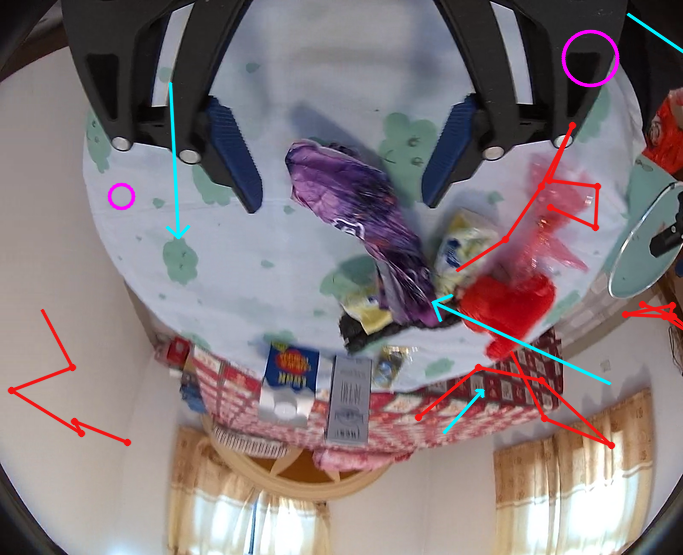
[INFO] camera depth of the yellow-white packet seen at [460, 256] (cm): 18.1
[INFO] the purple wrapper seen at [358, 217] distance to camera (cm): 14.7
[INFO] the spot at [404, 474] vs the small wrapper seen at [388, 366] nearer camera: small wrapper seen at [388, 366]
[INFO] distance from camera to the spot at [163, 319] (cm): 33.6
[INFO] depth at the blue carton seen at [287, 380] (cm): 33.2
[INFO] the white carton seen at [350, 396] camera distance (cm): 33.9
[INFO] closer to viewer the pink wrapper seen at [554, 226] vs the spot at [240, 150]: spot at [240, 150]
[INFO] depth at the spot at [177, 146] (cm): 6.2
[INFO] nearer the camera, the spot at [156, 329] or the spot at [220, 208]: spot at [220, 208]
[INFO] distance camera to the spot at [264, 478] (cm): 175.4
